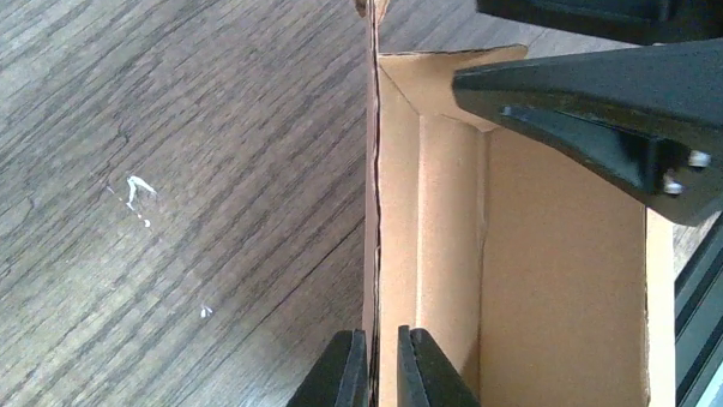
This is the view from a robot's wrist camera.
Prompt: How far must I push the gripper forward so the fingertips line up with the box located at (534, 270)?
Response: 9.8 centimetres forward.

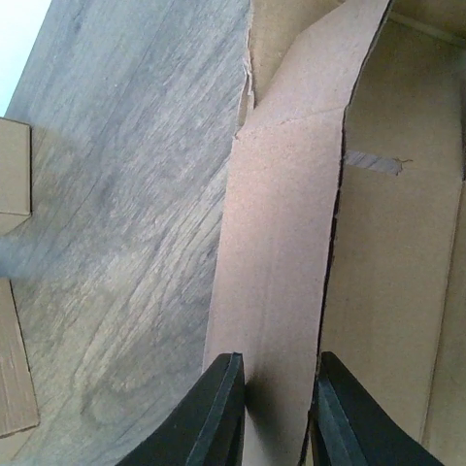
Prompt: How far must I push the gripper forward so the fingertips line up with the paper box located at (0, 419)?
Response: 17.9 centimetres forward.

